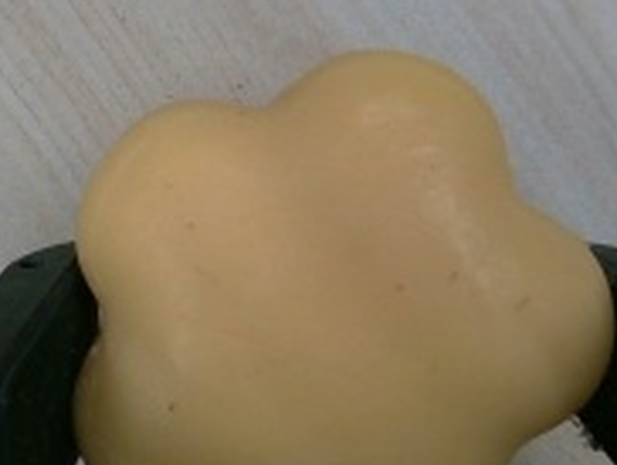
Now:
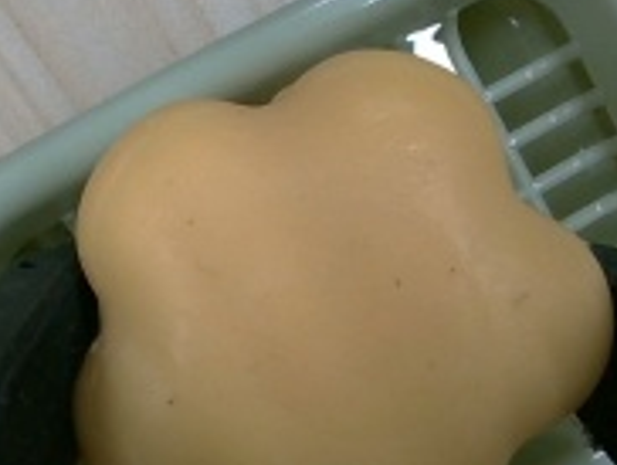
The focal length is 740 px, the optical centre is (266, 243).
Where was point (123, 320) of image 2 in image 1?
moved
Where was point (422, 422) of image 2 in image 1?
moved
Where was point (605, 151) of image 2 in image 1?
out of view
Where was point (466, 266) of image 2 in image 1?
moved
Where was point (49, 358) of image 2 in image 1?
on the gripper
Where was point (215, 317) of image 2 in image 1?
moved
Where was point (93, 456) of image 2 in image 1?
on the gripper
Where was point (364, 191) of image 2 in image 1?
moved
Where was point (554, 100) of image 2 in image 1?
out of view
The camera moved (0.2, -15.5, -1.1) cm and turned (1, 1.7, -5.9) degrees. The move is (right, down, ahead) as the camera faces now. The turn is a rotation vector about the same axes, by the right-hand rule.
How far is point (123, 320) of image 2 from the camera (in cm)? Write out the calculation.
Same point in image 1: it moved, so can't triangulate
Estimated depth ≈ 7.8 cm
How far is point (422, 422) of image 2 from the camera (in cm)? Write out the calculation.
Same point in image 1: it moved, so can't triangulate
Estimated depth ≈ 7.3 cm
